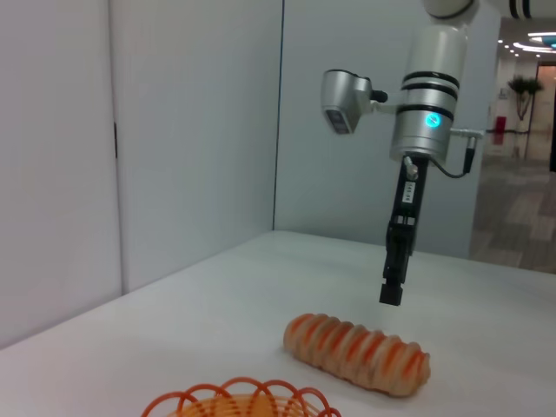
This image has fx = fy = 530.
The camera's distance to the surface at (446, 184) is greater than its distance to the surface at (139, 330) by 37.7cm.
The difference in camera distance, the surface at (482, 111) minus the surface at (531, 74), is -248.2cm.
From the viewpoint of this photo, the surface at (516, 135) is 348.2cm away.
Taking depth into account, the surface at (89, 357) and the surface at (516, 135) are 351.7cm apart.
